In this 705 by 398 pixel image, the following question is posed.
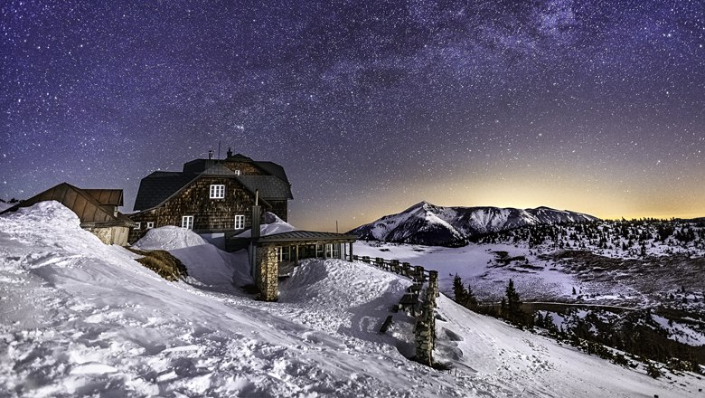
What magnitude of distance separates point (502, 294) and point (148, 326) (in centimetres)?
3115

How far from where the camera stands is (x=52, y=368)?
4336mm

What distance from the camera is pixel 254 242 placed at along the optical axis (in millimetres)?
19797

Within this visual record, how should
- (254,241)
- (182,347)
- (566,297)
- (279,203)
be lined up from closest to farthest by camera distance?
(182,347) < (254,241) < (566,297) < (279,203)

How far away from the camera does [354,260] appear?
22.8m

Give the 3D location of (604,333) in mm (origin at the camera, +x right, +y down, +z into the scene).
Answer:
(16589, 8845, 20656)

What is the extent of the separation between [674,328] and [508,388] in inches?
764

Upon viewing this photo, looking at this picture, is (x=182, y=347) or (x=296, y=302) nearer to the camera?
(x=182, y=347)

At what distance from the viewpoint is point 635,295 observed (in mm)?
25750

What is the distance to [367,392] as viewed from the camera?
239 inches

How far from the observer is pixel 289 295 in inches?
672

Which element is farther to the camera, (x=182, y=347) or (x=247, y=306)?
(x=247, y=306)

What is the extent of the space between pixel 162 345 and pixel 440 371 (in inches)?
312

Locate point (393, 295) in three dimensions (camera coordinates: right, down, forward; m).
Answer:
(2.15, 5.03, 16.38)

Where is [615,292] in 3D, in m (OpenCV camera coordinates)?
(22.60, 8.05, 26.98)

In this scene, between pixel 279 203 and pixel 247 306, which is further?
pixel 279 203

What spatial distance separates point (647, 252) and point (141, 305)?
1808 inches

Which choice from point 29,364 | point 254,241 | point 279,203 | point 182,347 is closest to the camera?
point 29,364

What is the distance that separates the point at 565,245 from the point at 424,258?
1910 cm

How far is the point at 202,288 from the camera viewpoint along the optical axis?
17.7 meters

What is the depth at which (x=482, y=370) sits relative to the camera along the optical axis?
448 inches

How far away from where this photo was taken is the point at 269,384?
17.7ft

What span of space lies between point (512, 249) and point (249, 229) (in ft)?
122
